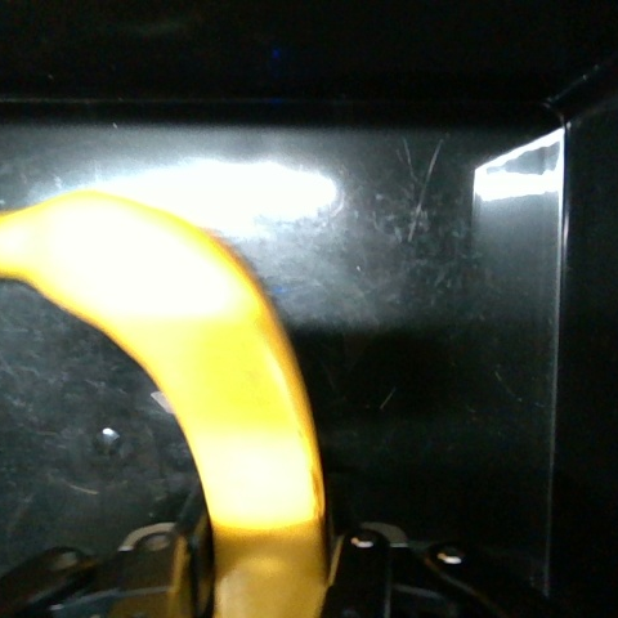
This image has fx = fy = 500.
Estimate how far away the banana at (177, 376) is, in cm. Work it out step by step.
Actual size: about 11.8 cm
Edge pixels: (36, 205), (325, 556)
Size in the image = sqrt((325 - 36)^2 + (556 - 205)^2) = 455 px
Depth = focal length * actual size / size in the image = 500 * 11.8 / 455 = 13.0 cm
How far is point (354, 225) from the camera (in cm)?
16.1
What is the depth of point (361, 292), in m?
0.16
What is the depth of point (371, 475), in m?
0.17
